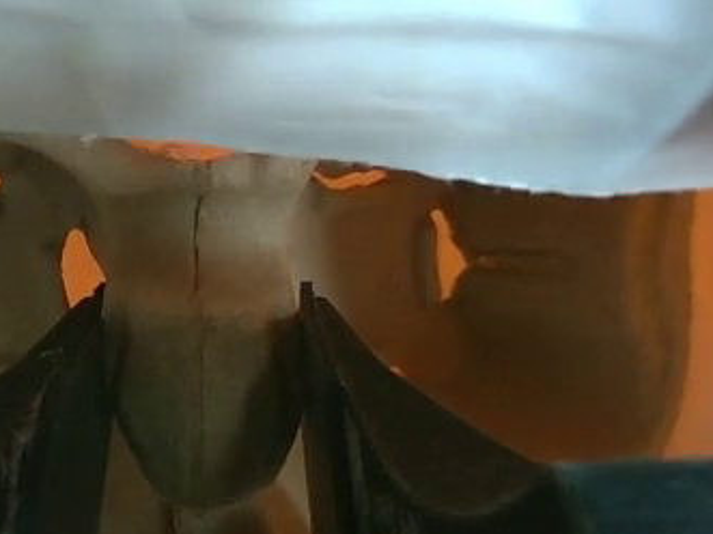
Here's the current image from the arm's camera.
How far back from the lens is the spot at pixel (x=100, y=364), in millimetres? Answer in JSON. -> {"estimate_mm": 123}
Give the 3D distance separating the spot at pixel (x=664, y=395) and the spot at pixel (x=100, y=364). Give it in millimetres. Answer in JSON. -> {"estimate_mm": 102}
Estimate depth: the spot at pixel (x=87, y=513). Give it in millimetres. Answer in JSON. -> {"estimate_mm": 112}
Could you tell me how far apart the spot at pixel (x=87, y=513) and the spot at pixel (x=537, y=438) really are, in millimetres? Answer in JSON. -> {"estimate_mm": 89}
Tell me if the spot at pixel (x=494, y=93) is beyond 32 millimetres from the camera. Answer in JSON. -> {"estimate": true}
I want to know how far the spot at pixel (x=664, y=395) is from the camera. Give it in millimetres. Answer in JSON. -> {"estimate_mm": 164}
